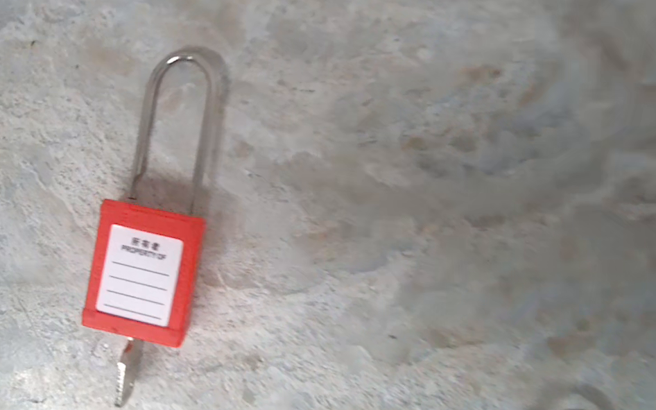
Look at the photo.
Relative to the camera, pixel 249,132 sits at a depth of 18 centimetres.
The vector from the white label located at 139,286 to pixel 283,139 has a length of 8 centimetres.
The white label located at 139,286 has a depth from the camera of 16 centimetres.
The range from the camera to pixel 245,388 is 18 centimetres.
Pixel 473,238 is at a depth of 20 centimetres.
